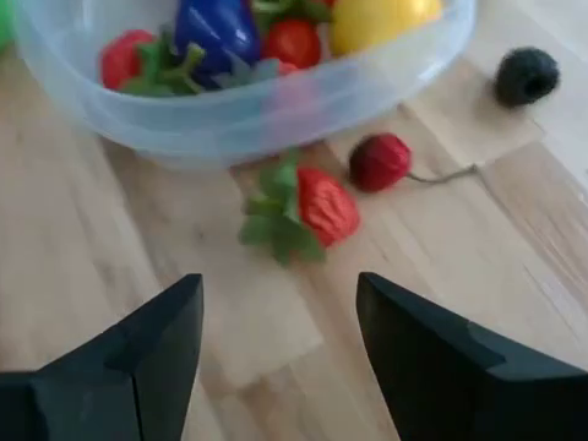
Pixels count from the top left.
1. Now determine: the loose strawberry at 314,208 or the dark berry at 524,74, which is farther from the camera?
The dark berry
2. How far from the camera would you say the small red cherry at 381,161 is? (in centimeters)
14.8 cm
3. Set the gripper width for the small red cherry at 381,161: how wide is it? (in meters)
0.024 m
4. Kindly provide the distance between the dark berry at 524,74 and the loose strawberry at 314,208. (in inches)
4.5 in
